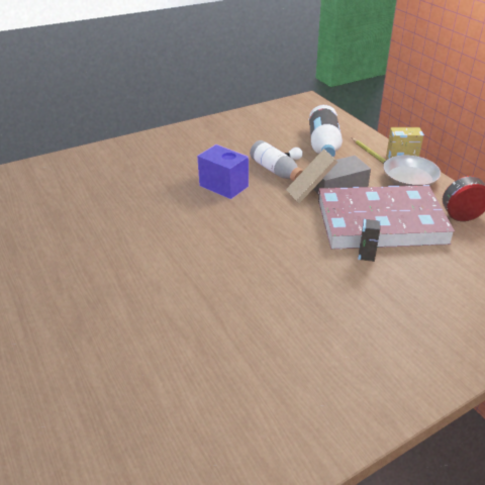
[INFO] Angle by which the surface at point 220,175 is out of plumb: 0°
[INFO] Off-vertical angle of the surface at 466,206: 0°
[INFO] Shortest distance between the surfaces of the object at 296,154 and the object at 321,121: 2.8 centimetres
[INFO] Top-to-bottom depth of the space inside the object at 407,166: 2.0 centimetres
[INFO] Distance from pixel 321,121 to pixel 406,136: 18.9 centimetres
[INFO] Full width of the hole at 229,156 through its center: 2.9 centimetres
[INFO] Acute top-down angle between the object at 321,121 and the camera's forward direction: 3°
